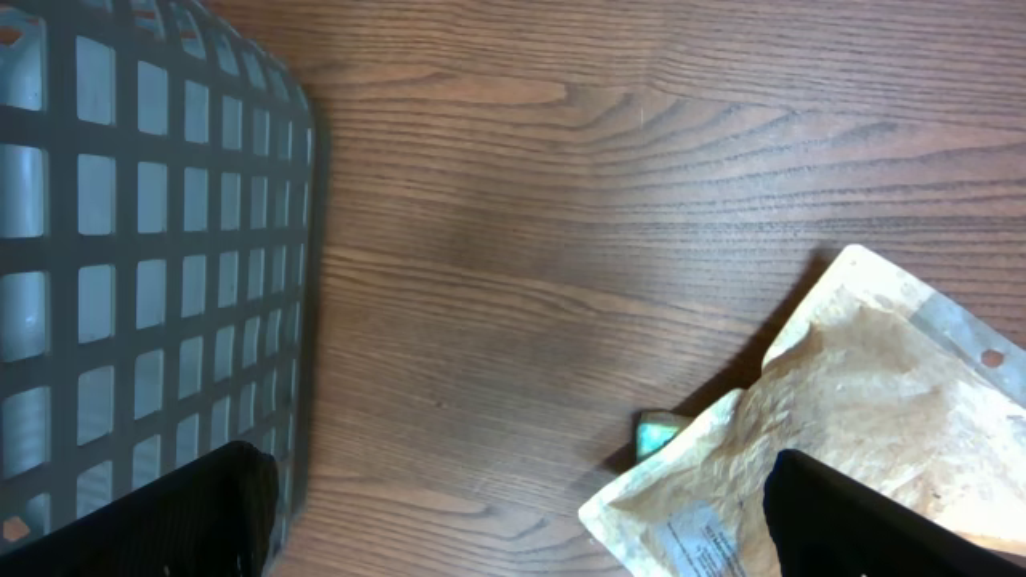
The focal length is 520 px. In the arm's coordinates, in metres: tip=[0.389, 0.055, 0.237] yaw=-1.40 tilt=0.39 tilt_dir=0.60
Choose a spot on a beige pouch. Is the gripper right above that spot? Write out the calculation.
Beige pouch: at (882, 395)
Where the gripper would land: (578, 306)
Offset right in the picture ≈ 0.142 m
Offset up in the picture ≈ -0.028 m
Picture right, in the arm's axes = (cos(yaw), sin(yaw)) = (cos(-1.40), sin(-1.40)) = (0.170, -0.985)
Picture up, in the arm's axes = (-sin(yaw), cos(yaw)) = (0.985, 0.170)
Move = offset right * picture right + offset up * picture up = 0.142 * (0.170, -0.985) + (-0.028) * (0.985, 0.170) = (-0.003, -0.145) m
Goal = tip + move = (0.389, 0.055) + (-0.003, -0.145) = (0.386, -0.090) m
Length of the move = sqrt((-0.003)^2 + (-0.145)^2) = 0.145 m
Lined up (within 0.02 m)? 0.145 >= 0.02, so no
